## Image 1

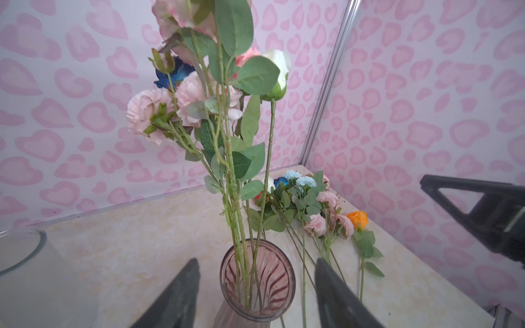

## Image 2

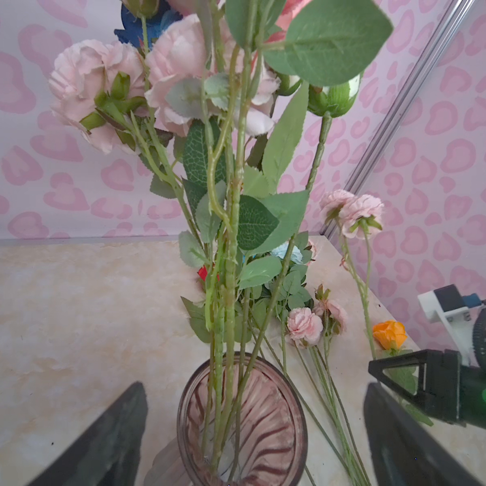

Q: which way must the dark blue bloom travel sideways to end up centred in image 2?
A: right
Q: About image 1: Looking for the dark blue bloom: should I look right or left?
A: left
